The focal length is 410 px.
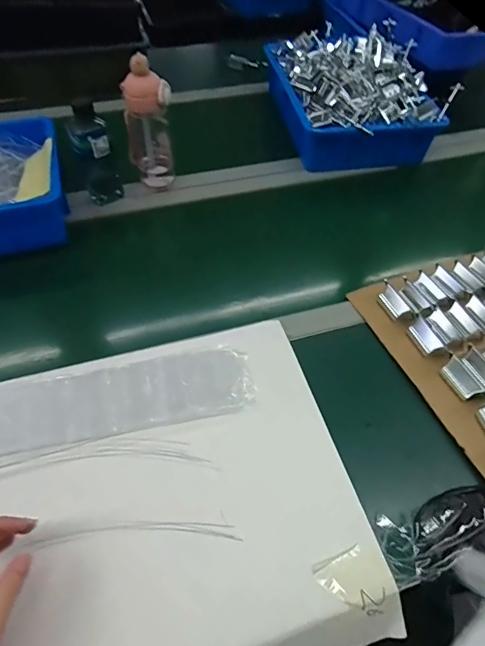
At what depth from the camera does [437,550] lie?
0.406 m

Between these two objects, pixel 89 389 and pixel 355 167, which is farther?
pixel 355 167

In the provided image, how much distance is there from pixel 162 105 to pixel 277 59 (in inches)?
17.50

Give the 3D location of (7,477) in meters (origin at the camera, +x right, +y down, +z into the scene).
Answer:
(-0.261, 0.171, 0.458)

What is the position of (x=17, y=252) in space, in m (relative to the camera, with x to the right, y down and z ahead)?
(-0.357, -0.112, 0.655)

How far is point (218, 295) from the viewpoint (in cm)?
103.3

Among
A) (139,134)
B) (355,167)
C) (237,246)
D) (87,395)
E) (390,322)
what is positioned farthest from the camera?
(237,246)

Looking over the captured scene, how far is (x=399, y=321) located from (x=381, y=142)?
40.0 cm

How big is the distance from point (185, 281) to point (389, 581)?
2.360ft

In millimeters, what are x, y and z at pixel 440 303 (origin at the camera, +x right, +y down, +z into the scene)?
(277, -27, 578)

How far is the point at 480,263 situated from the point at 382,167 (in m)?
0.301

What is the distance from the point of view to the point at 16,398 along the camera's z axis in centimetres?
48.5

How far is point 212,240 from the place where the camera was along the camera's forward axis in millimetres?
876

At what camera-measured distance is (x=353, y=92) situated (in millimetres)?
786

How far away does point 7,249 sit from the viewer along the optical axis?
0.653 meters

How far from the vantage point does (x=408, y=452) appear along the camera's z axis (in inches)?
19.70

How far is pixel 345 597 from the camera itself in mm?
384

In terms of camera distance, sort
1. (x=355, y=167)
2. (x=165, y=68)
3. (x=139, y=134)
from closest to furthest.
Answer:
(x=139, y=134) → (x=355, y=167) → (x=165, y=68)

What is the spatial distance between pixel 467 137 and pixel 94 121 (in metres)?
0.800

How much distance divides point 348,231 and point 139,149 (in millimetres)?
476

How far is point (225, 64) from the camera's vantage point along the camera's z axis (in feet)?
4.334

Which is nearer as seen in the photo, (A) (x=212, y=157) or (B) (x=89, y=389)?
(B) (x=89, y=389)
